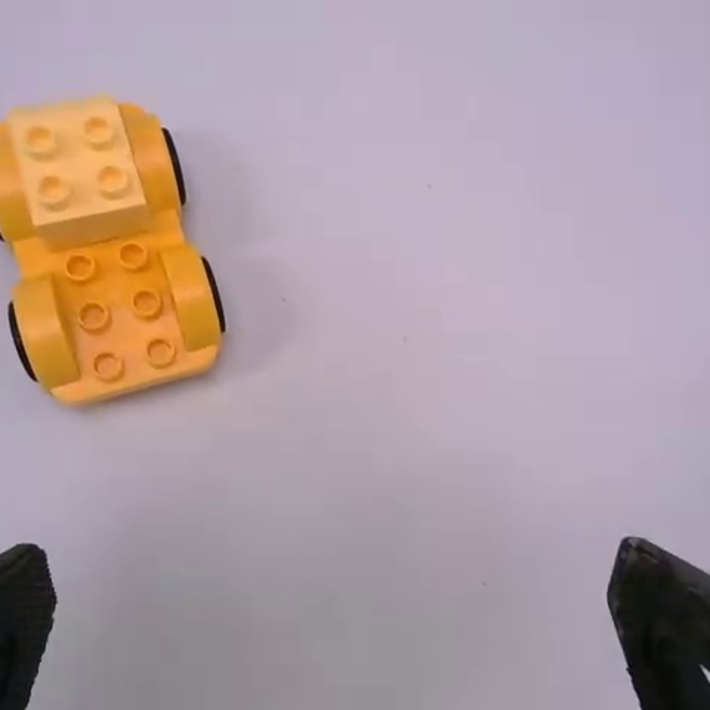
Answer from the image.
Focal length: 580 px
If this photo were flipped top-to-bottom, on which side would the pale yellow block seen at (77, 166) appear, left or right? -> left
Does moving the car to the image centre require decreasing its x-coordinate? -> no
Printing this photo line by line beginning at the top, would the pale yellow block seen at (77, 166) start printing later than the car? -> no
